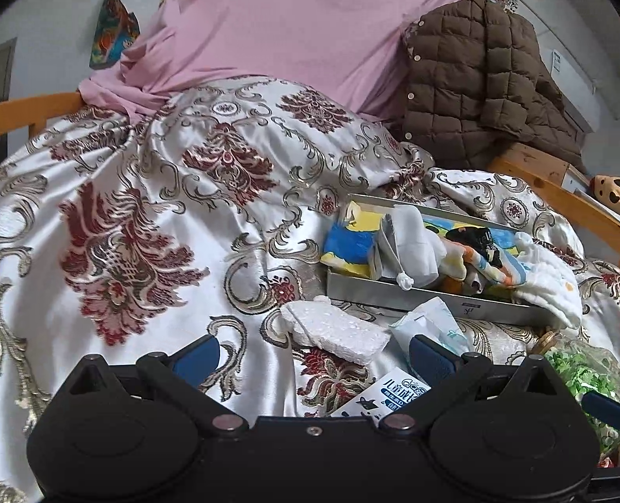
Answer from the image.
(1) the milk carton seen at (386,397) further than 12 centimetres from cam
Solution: yes
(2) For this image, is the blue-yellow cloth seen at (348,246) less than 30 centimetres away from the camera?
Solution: no
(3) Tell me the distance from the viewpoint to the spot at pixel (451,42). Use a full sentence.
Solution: The picture puts the spot at pixel (451,42) at a depth of 63.6 centimetres.
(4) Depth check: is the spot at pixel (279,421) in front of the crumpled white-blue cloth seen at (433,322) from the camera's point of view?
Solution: yes
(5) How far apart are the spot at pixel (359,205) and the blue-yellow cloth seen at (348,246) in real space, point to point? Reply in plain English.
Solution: Straight-line distance, the spot at pixel (359,205) to the blue-yellow cloth seen at (348,246): 17.0 centimetres.
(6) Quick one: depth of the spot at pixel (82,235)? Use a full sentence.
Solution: The picture puts the spot at pixel (82,235) at a depth of 18.7 centimetres.
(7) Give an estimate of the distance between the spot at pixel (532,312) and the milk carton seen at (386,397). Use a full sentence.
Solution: Between the spot at pixel (532,312) and the milk carton seen at (386,397), the distance is 24.1 centimetres.
